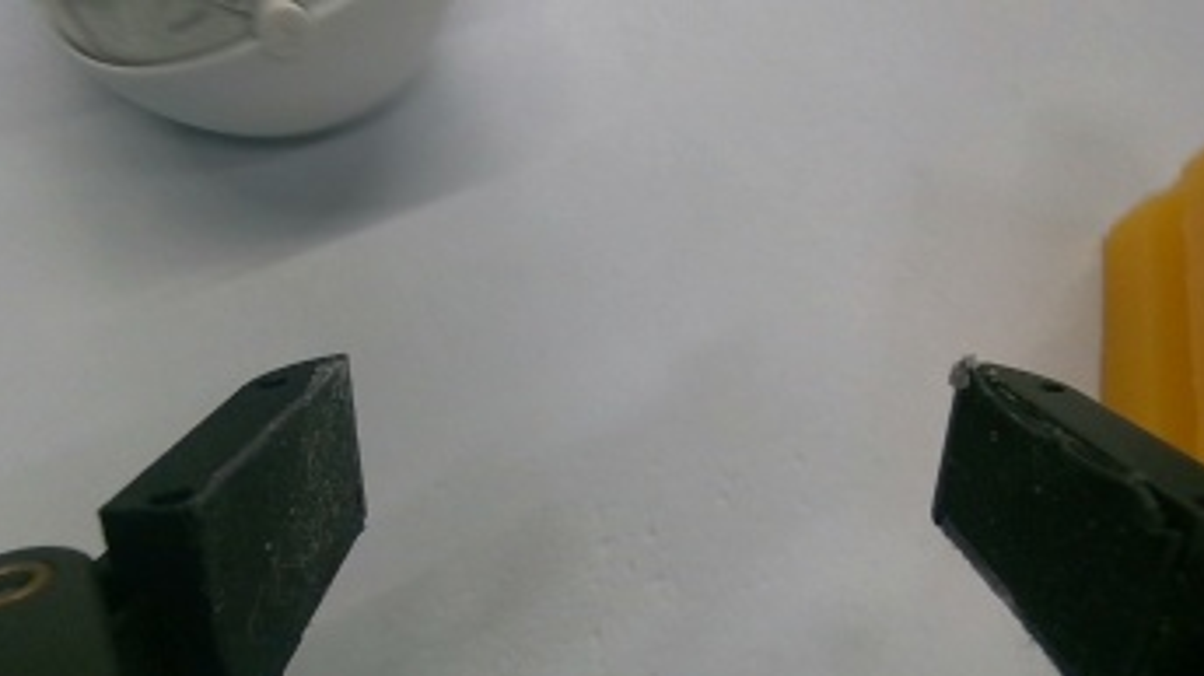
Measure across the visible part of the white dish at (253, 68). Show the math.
Physical size ~ 6.1 cm
Opposite edges: (89, 68), (418, 68)
Size in the image = 418 - 89 = 329 px
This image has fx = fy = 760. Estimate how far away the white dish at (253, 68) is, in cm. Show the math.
Distance = focal length * physical size / size in the image = 760 * 6.1 / 329 = 14.1 cm
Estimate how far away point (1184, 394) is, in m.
0.158
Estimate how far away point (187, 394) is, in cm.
15.2
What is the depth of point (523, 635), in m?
0.138
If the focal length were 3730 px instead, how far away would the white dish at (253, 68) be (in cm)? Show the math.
Distance = focal length * physical size / size in the image = 3730 * 6.1 / 329 = 69.2 cm
